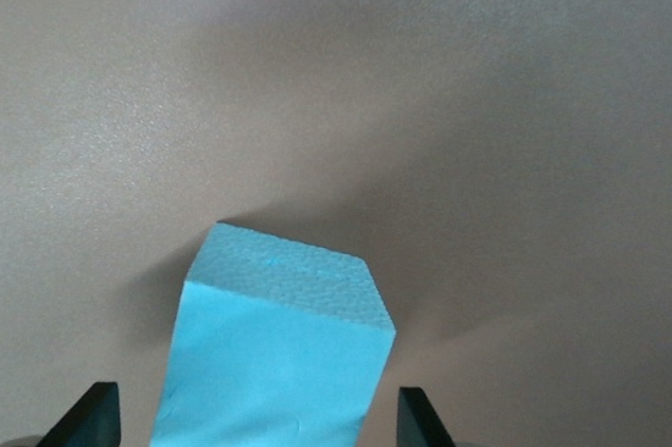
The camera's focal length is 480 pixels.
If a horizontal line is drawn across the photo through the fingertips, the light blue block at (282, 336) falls above it.
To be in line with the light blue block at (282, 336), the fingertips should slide 9 mm right.
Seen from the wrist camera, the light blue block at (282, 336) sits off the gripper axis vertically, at 37 mm up.
